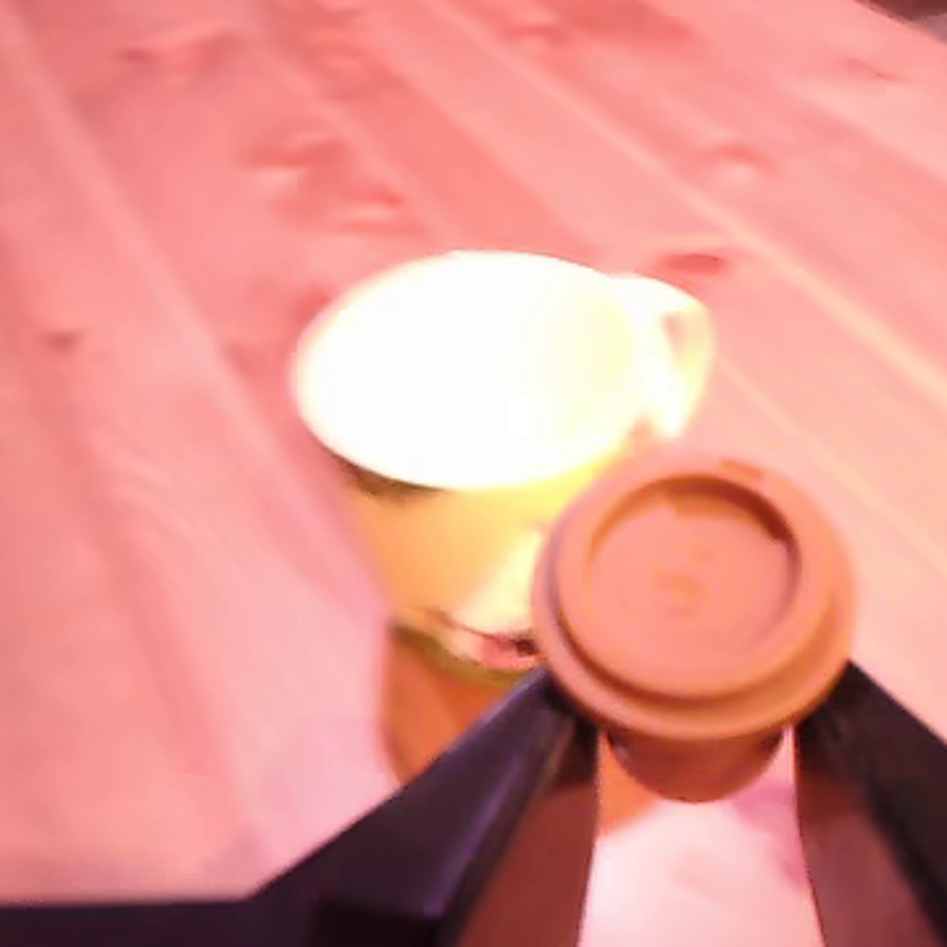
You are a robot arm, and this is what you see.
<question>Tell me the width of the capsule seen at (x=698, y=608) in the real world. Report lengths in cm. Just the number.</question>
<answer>2.7</answer>
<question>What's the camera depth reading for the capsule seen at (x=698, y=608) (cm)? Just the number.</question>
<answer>9.8</answer>
